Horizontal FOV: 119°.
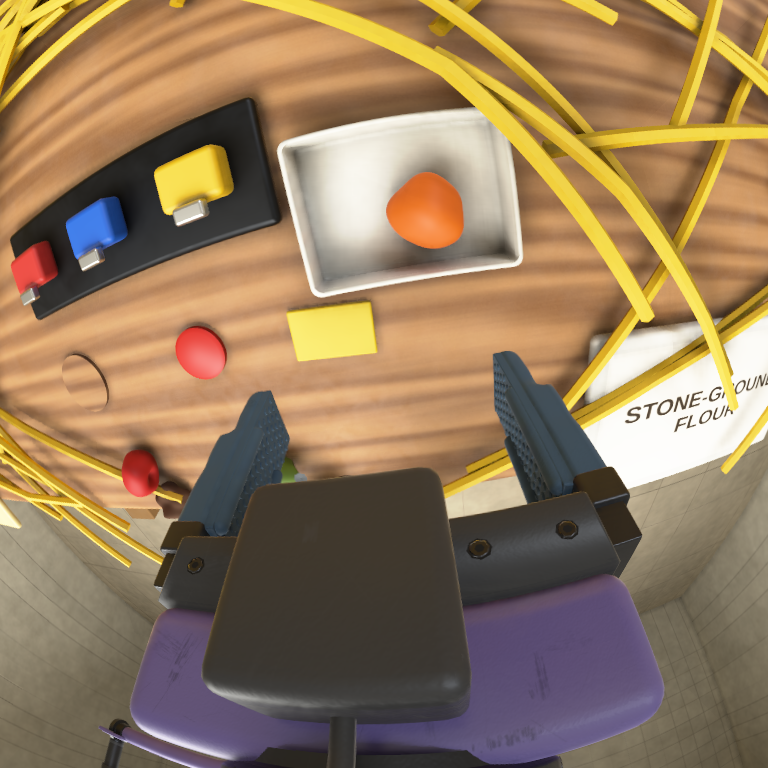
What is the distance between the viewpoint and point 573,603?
4.8 centimetres

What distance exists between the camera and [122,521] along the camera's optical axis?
0.491m

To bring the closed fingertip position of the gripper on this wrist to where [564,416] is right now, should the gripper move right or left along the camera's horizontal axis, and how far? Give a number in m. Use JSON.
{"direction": "right", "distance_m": 0.055}

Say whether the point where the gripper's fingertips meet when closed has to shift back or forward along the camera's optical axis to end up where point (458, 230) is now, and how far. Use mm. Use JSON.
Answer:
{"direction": "forward", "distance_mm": 133}

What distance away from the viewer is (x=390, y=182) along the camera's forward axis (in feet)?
1.043

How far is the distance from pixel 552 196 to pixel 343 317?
0.260 metres

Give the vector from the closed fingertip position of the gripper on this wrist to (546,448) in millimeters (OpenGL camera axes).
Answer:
(45, -12, 63)

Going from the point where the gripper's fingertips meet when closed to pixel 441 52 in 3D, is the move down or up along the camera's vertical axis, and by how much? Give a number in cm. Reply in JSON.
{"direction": "up", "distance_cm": 25.4}

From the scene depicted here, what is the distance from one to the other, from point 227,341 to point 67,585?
13.298ft

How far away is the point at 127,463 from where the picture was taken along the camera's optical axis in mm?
460

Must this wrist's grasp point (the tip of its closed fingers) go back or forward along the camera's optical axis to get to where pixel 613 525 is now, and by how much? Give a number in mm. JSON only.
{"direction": "back", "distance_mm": 90}

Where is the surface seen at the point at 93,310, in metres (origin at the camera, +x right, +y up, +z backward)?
(-0.391, 0.099, -0.382)

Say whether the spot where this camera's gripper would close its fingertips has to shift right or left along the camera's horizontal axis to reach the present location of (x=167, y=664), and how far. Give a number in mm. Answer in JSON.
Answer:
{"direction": "left", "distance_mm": 41}

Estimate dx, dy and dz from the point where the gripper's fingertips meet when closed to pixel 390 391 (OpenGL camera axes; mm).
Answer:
(8, -3, -284)

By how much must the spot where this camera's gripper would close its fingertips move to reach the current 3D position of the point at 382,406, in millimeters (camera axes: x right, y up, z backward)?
(-2, -21, -295)

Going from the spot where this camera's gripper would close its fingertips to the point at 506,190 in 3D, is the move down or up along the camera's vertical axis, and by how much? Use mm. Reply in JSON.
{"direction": "up", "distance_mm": 184}

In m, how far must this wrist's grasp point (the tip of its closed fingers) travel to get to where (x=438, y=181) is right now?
0.216

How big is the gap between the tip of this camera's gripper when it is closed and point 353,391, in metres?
0.287

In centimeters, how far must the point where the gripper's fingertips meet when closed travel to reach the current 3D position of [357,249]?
24.2

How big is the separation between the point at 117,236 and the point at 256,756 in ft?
1.404
